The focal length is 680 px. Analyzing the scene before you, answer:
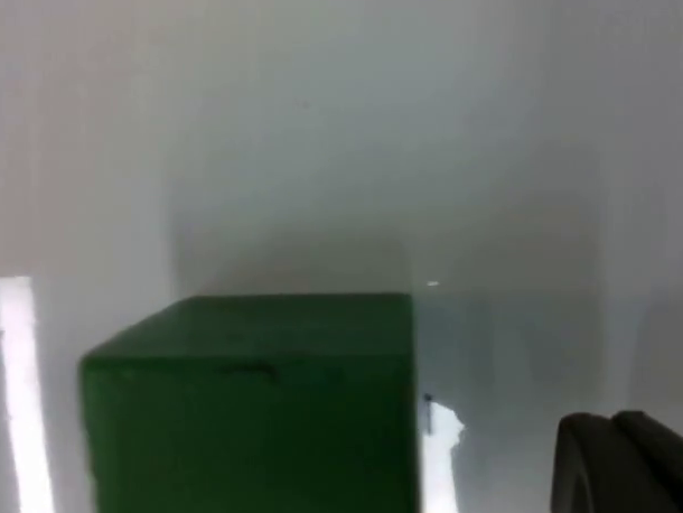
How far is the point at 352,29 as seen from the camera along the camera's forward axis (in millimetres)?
138

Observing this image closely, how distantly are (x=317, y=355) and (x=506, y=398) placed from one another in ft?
0.200

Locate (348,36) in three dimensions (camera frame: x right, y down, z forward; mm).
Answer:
(1, -44, 138)

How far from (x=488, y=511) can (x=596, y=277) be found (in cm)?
5.5

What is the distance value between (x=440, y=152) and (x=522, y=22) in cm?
2.8

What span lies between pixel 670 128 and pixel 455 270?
0.048 m

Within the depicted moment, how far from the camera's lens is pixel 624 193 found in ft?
0.441

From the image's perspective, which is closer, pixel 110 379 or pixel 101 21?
pixel 110 379

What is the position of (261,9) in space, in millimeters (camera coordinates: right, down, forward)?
(-16, -50, 140)

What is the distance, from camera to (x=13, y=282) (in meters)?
0.157

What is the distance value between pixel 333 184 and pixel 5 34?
0.255 feet

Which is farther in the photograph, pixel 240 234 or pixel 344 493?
pixel 240 234

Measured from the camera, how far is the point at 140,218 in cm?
15.1

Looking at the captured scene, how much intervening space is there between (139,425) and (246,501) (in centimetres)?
2.0

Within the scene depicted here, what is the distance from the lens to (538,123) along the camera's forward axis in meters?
0.135

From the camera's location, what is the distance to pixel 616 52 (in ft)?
0.431

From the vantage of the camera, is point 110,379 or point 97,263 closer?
point 110,379

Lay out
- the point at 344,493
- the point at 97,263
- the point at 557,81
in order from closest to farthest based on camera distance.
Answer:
the point at 344,493
the point at 557,81
the point at 97,263

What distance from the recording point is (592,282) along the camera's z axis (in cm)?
13.7

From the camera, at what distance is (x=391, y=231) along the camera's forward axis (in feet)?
0.466

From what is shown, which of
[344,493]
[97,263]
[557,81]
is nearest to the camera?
[344,493]

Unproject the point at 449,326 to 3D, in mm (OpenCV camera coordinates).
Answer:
(23, 15, 143)

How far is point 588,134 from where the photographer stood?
0.134 metres
